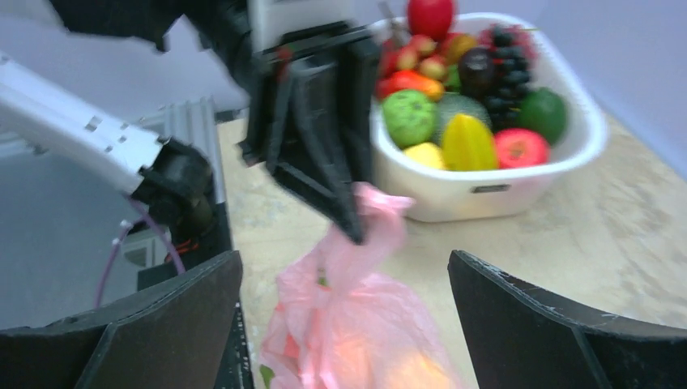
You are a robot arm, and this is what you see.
Q: Guess how far the spot at pixel (445, 48) is from the lens. Measure in centimetres. A rough figure will do.
A: 54
Q: distance from camera to the spot at pixel (580, 203)? Measure in centimetres. A rough figure will do.
A: 53
Q: camera to the spot at pixel (552, 27) distance pls
Measure in centimetres. A rough figure will do.
A: 76
